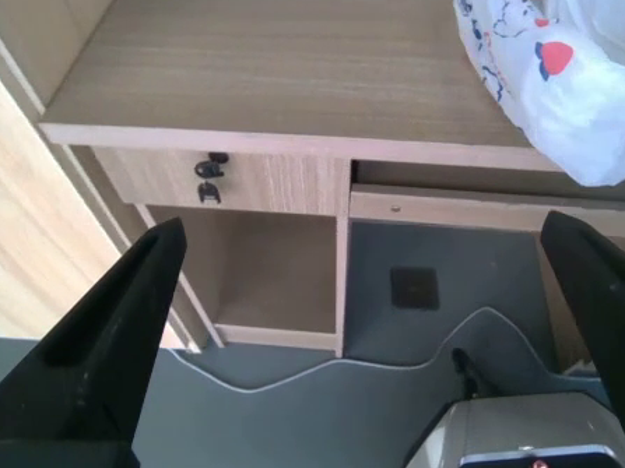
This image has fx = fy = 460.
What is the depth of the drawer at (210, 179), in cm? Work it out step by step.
Physical span ≈ 28.7 cm
Endpoints: (108, 174), (343, 187)
Apparent span = √((343 - 108)² + (187 - 174)²) = 235 px
Distance from the camera = focal length × physical span / apparent span = 460 × 28.7 / 235 = 56.2 cm
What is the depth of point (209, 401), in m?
1.036
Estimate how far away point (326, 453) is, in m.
0.977
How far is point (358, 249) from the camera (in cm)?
124.2
